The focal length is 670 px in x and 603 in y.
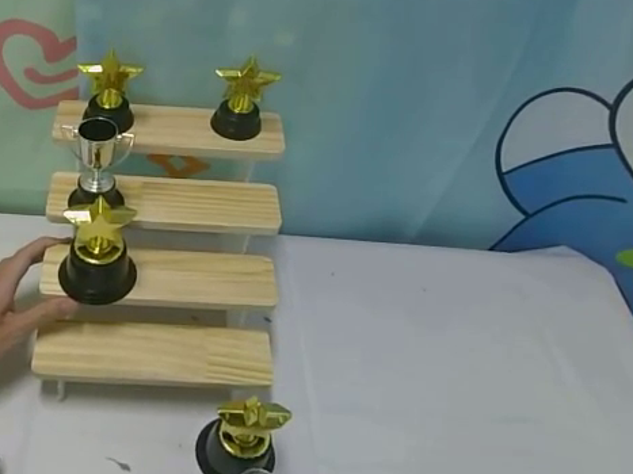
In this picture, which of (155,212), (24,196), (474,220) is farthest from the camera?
(474,220)

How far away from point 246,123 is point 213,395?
10.69 inches

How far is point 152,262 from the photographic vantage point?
1.888ft

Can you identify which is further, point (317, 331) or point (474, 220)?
point (474, 220)

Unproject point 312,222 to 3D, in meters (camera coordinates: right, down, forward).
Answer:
(-0.005, -0.018, 0.760)

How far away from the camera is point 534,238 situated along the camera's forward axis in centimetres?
88.3

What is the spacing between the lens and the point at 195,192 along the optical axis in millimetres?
592

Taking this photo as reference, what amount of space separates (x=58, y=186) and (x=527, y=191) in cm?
50.7

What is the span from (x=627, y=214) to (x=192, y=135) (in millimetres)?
475

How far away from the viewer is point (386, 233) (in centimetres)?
81.2

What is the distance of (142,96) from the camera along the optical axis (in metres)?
0.585

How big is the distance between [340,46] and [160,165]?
0.746 ft

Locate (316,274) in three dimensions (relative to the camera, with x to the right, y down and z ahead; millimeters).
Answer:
(-2, 43, 741)

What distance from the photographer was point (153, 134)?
55.0 centimetres

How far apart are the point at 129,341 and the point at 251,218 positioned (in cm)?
15.8

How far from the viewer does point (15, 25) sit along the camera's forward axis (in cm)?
51.4

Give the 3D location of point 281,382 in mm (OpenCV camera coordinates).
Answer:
(-35, 147, 656)

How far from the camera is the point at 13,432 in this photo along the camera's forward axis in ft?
1.808

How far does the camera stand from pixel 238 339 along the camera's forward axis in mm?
609

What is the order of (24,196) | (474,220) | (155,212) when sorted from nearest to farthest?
(155,212), (24,196), (474,220)

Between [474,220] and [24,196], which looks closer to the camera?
[24,196]

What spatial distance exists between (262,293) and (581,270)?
0.405 metres
